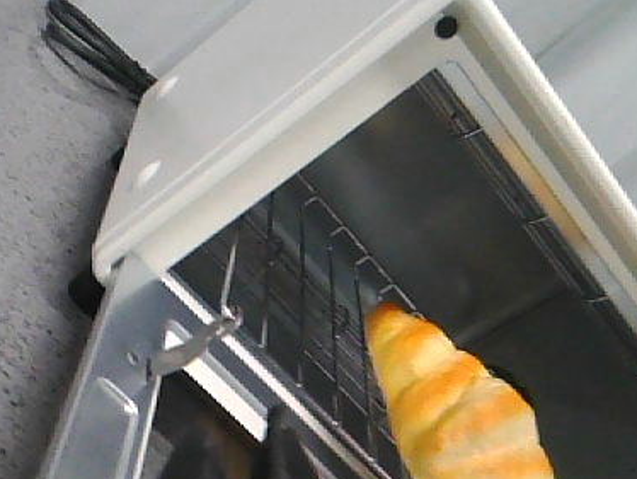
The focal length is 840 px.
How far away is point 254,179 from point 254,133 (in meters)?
0.020

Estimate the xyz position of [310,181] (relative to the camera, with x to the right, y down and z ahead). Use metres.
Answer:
(-0.005, -0.037, 0.541)

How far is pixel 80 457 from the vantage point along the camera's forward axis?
9.38 inches

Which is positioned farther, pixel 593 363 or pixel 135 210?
pixel 593 363

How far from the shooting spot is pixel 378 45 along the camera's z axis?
29.1cm

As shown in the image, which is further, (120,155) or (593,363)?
(593,363)

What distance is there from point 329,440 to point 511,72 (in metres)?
0.183

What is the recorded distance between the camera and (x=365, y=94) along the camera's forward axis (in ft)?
0.997

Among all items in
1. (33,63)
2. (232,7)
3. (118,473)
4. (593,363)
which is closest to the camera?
(118,473)

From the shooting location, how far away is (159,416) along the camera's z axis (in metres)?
0.353

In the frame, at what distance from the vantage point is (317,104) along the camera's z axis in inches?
11.84

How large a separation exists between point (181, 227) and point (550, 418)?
298 mm

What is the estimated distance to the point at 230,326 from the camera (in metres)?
0.284

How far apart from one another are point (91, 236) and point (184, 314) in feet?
0.307

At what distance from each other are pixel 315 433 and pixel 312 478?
286mm

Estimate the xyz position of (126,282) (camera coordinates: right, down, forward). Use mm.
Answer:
(-73, 16, 314)

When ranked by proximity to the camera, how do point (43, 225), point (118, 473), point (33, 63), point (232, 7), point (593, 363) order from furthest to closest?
point (232, 7)
point (593, 363)
point (33, 63)
point (43, 225)
point (118, 473)

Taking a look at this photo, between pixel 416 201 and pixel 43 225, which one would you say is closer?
pixel 43 225

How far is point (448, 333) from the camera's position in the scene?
0.615m

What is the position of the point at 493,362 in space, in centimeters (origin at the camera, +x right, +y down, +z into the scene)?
(11.9, 8.4, 59.1)

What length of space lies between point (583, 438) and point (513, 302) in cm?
12.7

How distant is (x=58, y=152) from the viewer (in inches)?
16.86

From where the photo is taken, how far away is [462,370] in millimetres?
358
